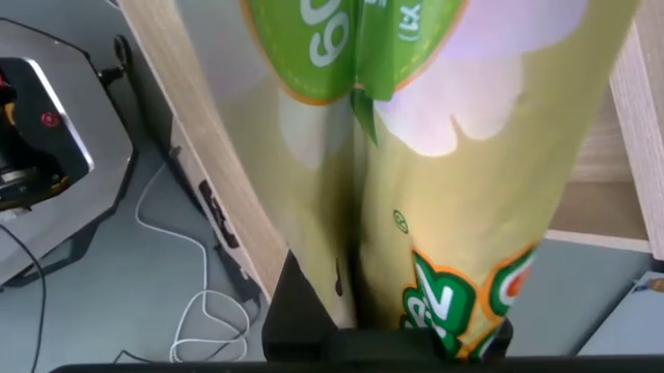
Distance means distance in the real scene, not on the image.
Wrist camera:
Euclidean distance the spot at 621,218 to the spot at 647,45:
164 millimeters
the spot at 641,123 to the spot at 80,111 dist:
951 millimeters
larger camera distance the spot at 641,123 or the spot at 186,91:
the spot at 186,91
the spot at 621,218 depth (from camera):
325 millimeters
